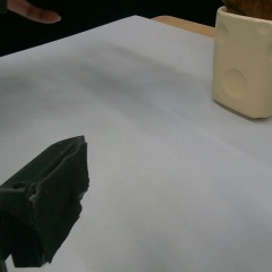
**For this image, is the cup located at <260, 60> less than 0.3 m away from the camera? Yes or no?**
Yes.

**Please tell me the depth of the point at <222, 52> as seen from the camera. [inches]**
9.9 in.

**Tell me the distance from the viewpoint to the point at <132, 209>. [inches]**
8.2 in.

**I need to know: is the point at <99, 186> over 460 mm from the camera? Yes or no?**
No.

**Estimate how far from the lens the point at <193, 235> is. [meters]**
0.183 m.

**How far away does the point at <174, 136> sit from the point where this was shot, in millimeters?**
269 mm.

